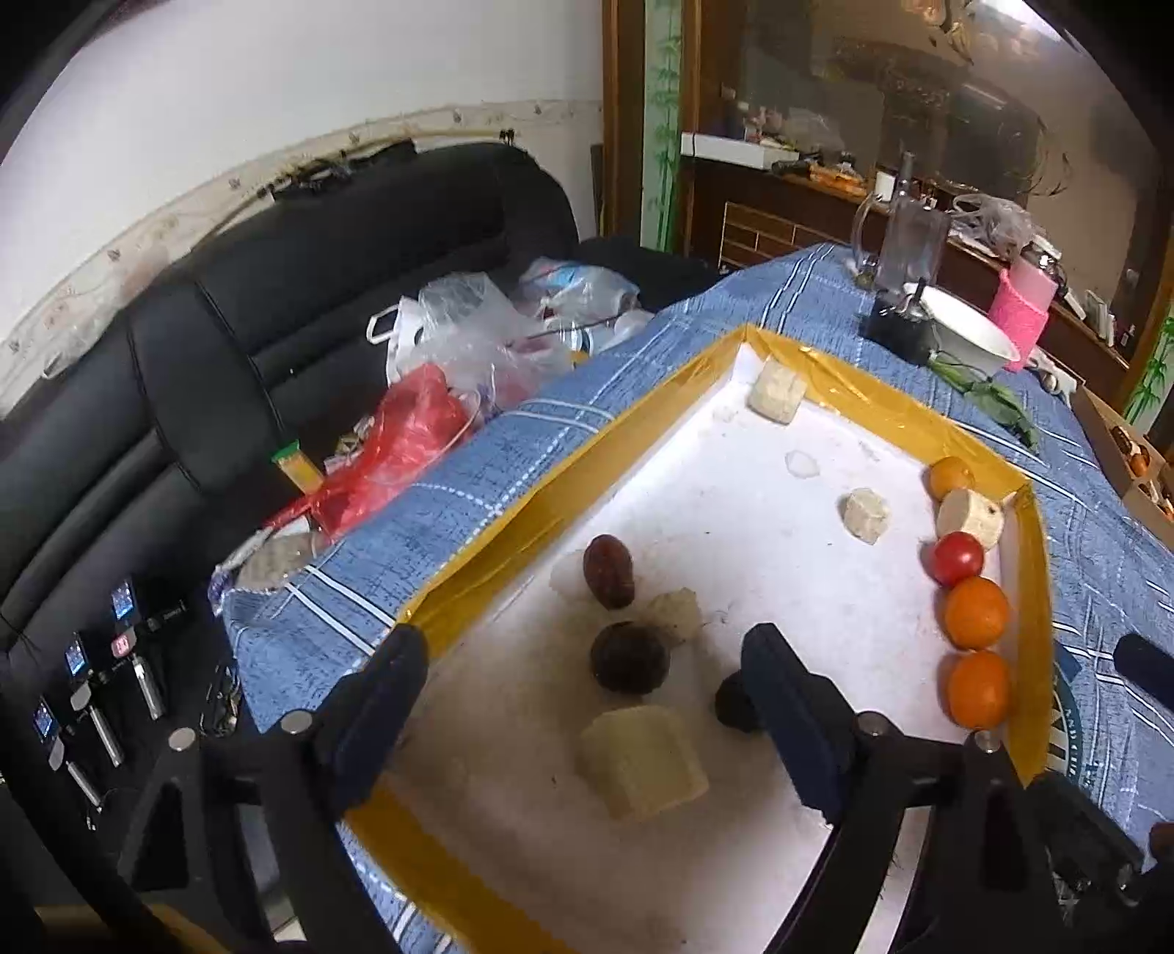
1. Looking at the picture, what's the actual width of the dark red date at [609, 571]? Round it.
2cm
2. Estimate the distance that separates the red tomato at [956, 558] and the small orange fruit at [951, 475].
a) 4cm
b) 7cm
b)
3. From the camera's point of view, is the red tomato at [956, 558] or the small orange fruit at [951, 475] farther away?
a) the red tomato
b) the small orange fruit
b)
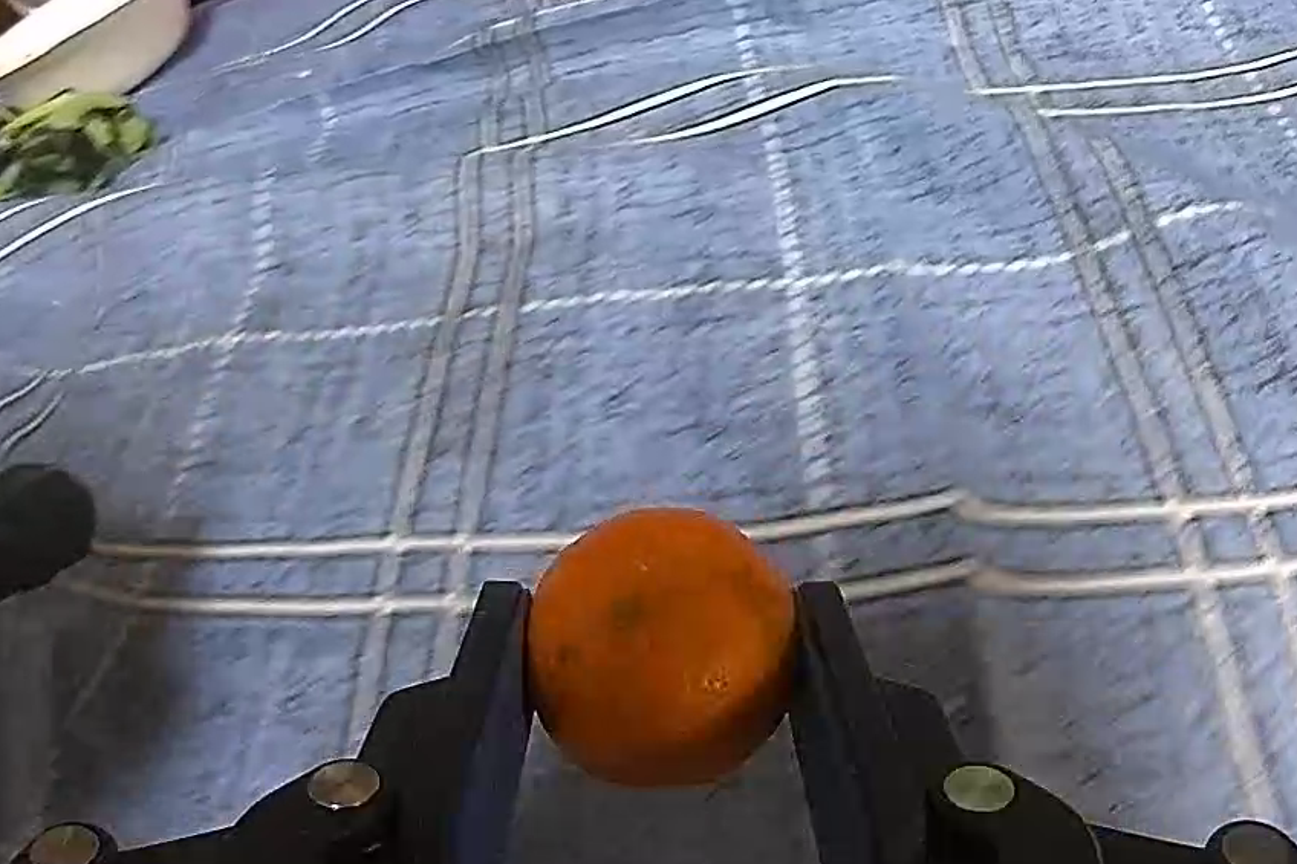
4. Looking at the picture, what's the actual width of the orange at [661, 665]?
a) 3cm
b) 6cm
a)
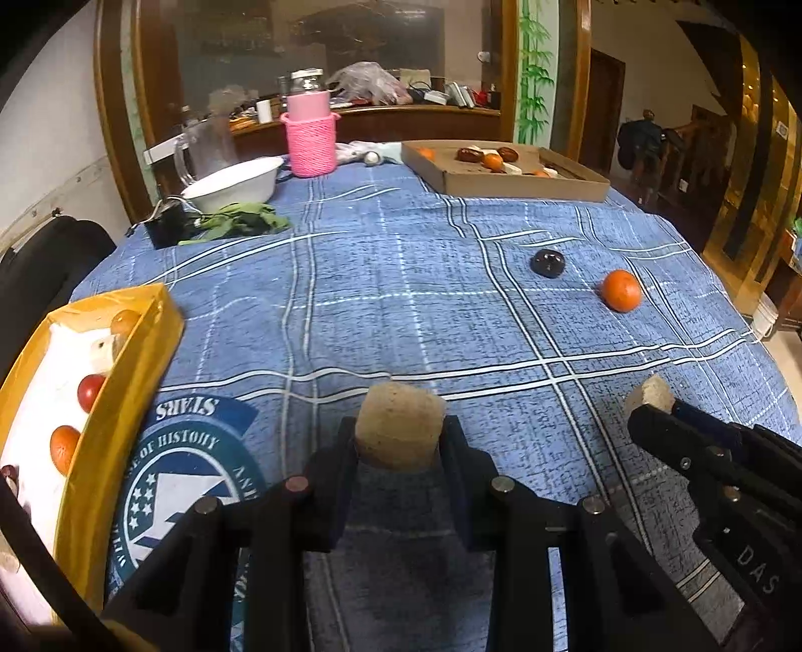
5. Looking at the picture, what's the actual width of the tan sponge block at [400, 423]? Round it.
3cm
